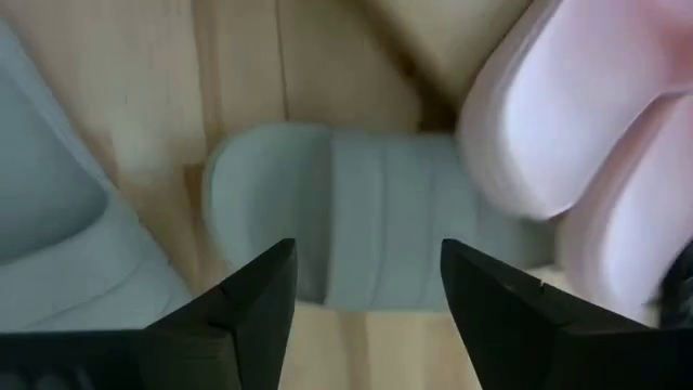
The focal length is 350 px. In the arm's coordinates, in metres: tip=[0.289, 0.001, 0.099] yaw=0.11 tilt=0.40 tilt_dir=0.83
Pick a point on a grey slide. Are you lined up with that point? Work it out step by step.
Grey slide: pixel (354, 191)
Going straight down, the gripper lands at: (319, 213)
Gap right in the picture ≈ 0.015 m
Gap up in the picture ≈ 0.013 m
Picture right, in the arm's axes = (cos(yaw), sin(yaw)) = (cos(0.11), sin(0.11)) = (0.994, 0.110)
Picture up, in the arm's axes = (-sin(yaw), cos(yaw)) = (-0.110, 0.994)
Move = gap right * picture right + gap up * picture up = 0.015 * (0.994, 0.110) + 0.013 * (-0.110, 0.994) = (0.013, 0.015) m
New position = tip + move = (0.289, 0.001) + (0.013, 0.015) = (0.302, 0.016) m
Length of the move = sqrt(0.013^2 + 0.015^2) = 0.01985 m
Lined up (within 0.02 m)? 0.01985 < 0.02, so yes
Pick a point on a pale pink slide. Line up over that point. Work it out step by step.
Pale pink slide: pixel (576, 128)
Going straight down, the gripper lands at: (319, 213)
Gap right in the picture ≈ 0.129 m
Gap up in the picture ≈ 0.045 m
Picture right, in the arm's axes = (cos(yaw), sin(yaw)) = (cos(0.11), sin(0.11)) = (0.994, 0.110)
Picture up, in the arm's axes = (-sin(yaw), cos(yaw)) = (-0.110, 0.994)
Move = gap right * picture right + gap up * picture up = 0.129 * (0.994, 0.110) + 0.045 * (-0.110, 0.994) = (0.123, 0.059) m
New position = tip + move = (0.289, 0.001) + (0.123, 0.059) = (0.412, 0.060) m
Length of the move = sqrt(0.123^2 + 0.059^2) = 0.136 m
Already lined up (within 0.02 m)? 0.136 >= 0.02, so no
